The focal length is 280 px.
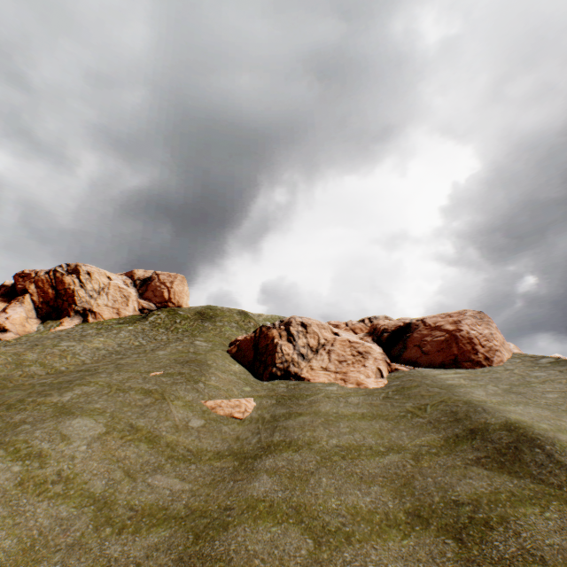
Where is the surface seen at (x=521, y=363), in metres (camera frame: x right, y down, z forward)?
(15.82, 5.33, 18.86)

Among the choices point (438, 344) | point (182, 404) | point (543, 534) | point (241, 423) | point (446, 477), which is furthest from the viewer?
point (438, 344)

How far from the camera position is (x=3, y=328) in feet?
114

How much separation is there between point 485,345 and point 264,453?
61.5ft

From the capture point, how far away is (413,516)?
6.96m

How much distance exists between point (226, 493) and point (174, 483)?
2.20m

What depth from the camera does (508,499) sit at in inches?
262

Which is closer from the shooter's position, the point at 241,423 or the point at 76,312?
the point at 241,423

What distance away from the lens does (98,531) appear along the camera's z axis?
25.0ft

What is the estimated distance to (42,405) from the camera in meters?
14.1

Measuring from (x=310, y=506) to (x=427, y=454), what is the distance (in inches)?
174

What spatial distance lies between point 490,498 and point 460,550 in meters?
1.71

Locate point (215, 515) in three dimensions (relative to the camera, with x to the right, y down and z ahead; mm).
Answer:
(-1851, 6327, 7742)

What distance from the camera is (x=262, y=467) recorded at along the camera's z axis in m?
9.58

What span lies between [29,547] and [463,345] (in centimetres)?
2440

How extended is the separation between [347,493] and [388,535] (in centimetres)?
160

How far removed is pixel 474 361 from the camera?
1995cm

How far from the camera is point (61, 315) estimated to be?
42781 millimetres

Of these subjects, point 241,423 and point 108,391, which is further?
point 108,391

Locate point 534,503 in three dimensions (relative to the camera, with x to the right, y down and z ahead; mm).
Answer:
(5644, 4948, 6371)

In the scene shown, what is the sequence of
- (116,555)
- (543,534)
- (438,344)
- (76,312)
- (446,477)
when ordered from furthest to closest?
(76,312) > (438,344) > (446,477) > (116,555) > (543,534)

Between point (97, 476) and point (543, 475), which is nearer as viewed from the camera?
point (543, 475)

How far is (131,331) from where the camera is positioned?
37.2 metres
